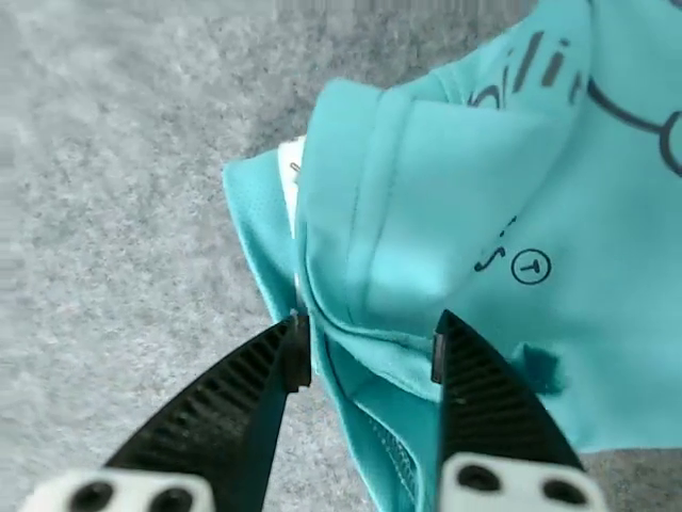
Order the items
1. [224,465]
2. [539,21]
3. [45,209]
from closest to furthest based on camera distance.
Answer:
1. [224,465]
2. [539,21]
3. [45,209]

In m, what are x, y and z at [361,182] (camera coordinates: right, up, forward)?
(0.009, 0.018, 0.129)

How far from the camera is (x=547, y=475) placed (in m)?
0.08

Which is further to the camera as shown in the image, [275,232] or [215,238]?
[215,238]

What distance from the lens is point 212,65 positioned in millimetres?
155

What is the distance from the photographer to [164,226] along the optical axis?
17.6 cm

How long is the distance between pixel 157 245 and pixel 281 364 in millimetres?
87

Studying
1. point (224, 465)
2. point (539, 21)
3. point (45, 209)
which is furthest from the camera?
point (45, 209)

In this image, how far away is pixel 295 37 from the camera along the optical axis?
0.15 metres

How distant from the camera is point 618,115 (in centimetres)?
13.1

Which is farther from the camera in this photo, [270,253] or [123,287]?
[123,287]

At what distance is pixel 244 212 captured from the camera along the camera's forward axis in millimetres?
144

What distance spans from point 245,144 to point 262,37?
0.03m

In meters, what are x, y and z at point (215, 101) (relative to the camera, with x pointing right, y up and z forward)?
(-0.037, 0.049, 0.159)

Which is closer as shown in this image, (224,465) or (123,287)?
(224,465)

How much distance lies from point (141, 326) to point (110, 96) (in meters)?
0.09

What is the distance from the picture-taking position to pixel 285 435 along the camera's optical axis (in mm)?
211

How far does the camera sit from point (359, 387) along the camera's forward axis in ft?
0.52

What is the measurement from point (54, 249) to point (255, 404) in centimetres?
12.5

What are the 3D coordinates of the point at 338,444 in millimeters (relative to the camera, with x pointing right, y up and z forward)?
(4, -84, 210)

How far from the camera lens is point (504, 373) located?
10.3 cm

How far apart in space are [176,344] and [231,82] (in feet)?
0.34

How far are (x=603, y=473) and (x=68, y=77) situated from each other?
10.36 inches
